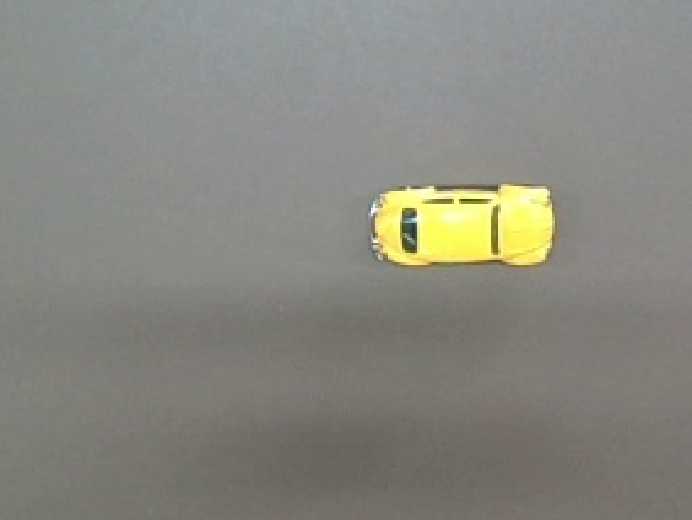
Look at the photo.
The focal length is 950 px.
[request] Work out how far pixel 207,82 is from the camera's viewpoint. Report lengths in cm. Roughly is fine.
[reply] 57 cm
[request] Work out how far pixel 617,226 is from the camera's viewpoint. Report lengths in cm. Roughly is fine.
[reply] 57 cm
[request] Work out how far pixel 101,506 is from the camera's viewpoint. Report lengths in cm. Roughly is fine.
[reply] 62 cm
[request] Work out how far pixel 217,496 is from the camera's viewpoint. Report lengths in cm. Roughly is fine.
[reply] 62 cm
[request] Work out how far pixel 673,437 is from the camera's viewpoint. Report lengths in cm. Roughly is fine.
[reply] 60 cm
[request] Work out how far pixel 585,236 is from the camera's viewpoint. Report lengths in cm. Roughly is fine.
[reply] 58 cm
